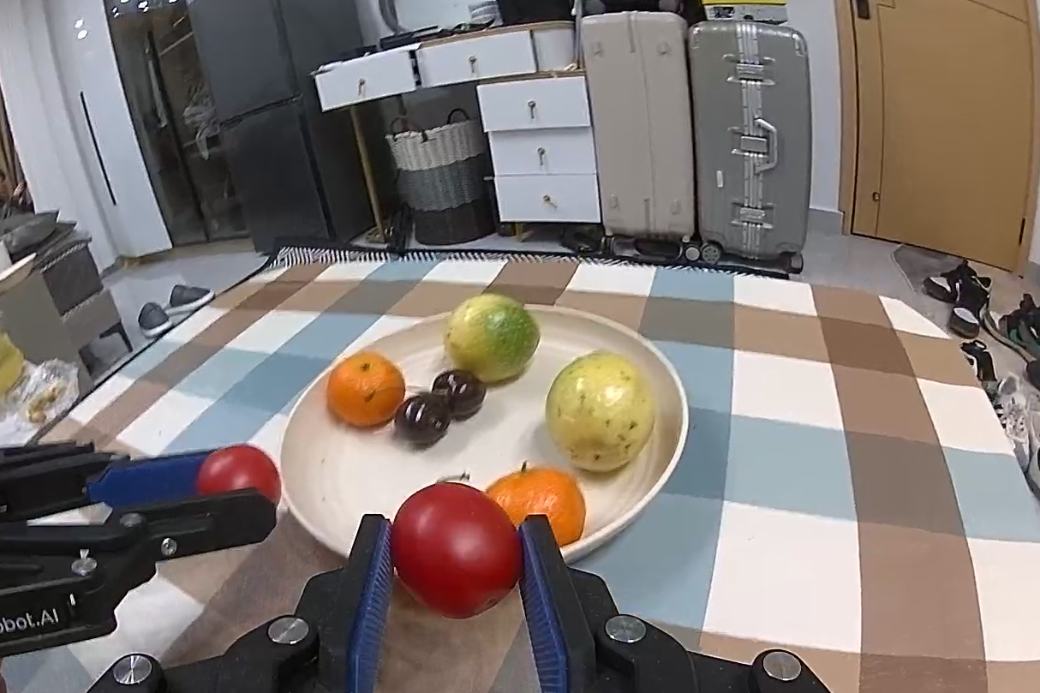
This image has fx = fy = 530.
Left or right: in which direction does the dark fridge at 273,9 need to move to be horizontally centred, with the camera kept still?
Right
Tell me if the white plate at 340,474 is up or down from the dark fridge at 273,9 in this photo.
Down
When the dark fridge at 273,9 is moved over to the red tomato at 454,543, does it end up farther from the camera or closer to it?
Closer
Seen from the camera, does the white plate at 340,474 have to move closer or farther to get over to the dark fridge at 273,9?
Farther
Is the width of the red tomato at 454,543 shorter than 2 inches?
Yes
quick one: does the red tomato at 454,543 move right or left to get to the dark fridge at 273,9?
Left
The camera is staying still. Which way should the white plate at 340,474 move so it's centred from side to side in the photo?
Right
